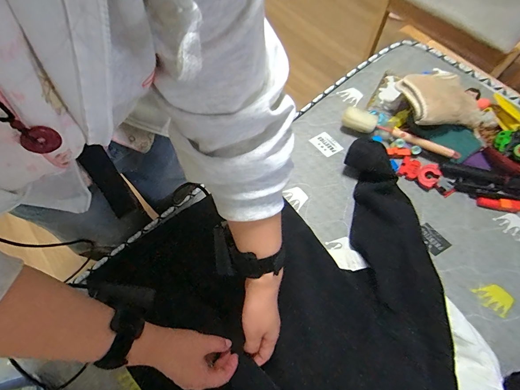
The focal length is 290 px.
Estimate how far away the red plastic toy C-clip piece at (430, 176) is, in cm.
67.0
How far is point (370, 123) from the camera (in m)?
0.67
